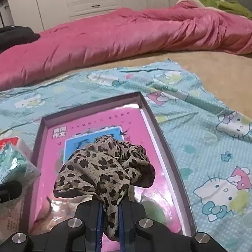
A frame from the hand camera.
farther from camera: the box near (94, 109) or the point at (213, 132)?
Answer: The box near (94, 109).
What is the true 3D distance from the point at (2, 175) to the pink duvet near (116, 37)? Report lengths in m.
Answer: ~0.620 meters.
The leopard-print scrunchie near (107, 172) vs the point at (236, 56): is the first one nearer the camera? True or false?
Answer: True.
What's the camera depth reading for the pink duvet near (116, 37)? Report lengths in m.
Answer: ~0.625 meters.
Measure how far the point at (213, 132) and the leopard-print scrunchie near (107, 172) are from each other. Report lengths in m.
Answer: ~0.286 meters.
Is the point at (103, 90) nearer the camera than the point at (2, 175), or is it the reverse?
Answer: The point at (2, 175).
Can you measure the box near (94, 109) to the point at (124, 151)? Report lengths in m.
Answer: ~0.256 meters.
